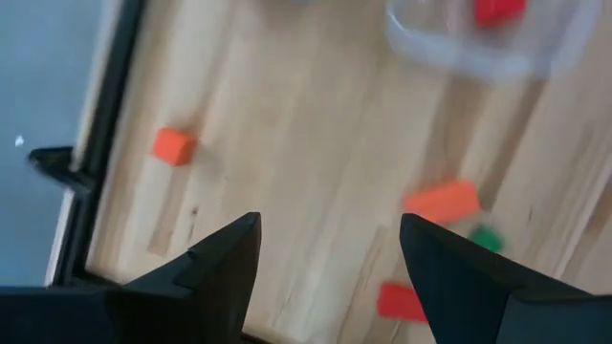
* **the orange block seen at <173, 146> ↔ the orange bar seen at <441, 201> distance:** 10.6 in
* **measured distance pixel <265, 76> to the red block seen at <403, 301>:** 10.8 in
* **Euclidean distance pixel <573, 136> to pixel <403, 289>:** 8.9 in
